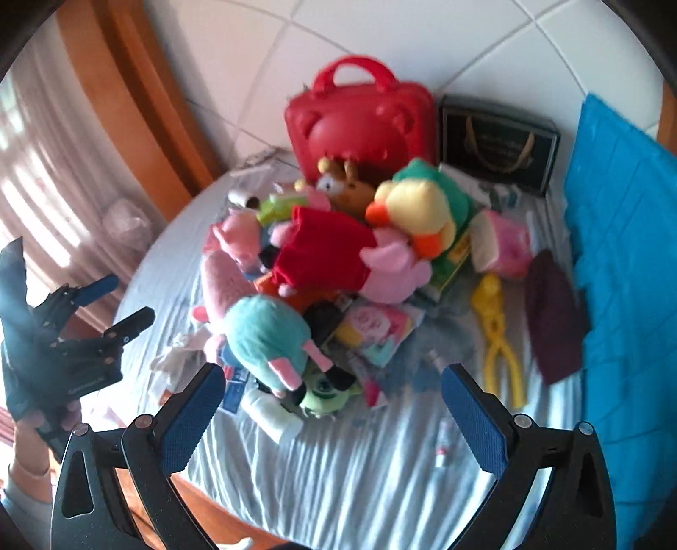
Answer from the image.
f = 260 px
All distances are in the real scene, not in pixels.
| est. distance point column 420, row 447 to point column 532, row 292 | 25.9 centimetres. |
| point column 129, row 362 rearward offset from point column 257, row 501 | 18.0 centimetres. |
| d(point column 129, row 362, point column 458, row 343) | 64.4 centimetres. |
